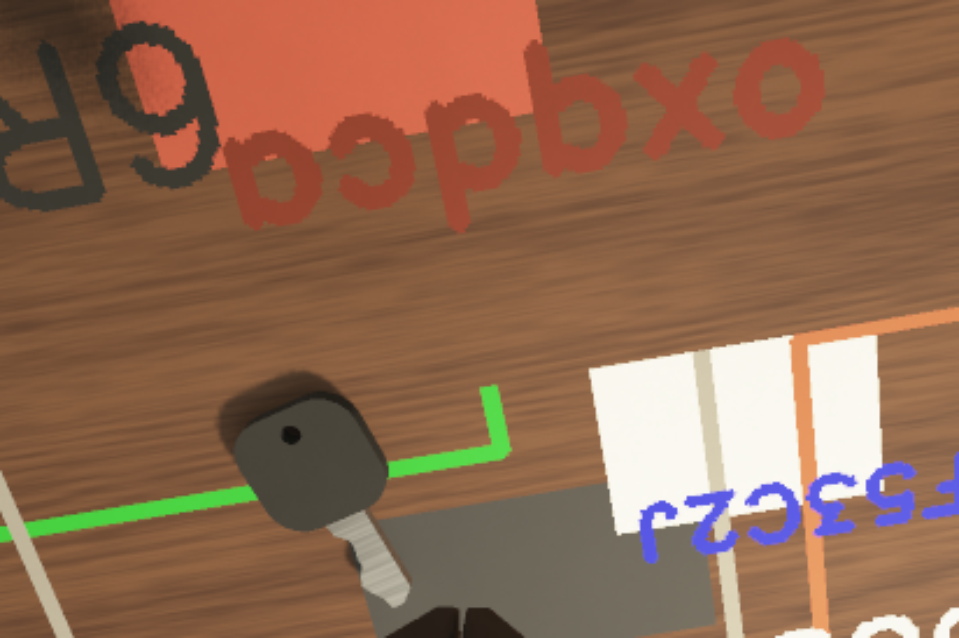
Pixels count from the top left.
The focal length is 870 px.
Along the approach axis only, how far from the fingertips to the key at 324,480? 51 millimetres
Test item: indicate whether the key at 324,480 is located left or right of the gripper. left
